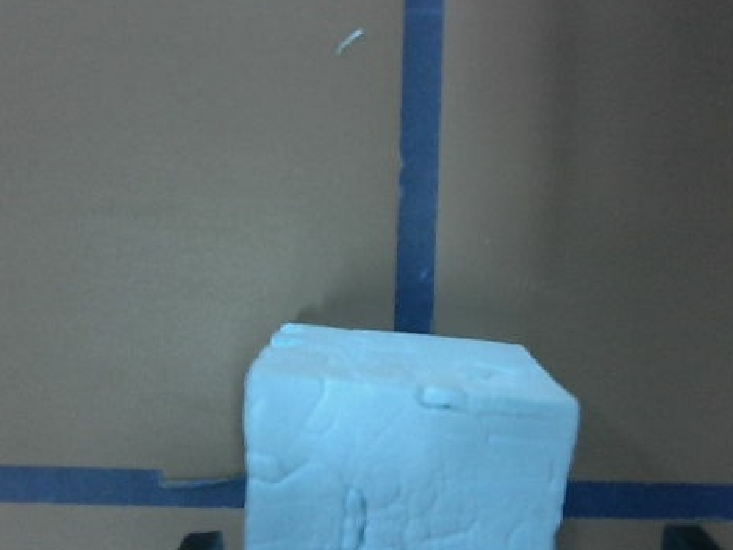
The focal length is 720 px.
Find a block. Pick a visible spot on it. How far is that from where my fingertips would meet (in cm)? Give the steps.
Where the fingertips would meet: at (438, 545), depth ≈ 16.0 cm
Block: at (407, 455), depth ≈ 12.7 cm
Ahead = object depth - fingertip depth = 12.7 - 16.0 = -3.3 cm
Right of the fingertips ≈ -0.8 cm
Down from the fingertips ≈ -2.8 cm
Total distance = √(ahead² + right² + down²) = √((-3.3)² + (-0.8)² + (-2.8)²) = 4.4 cm
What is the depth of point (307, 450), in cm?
12.6
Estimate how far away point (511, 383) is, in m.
0.14
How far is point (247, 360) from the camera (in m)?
0.18
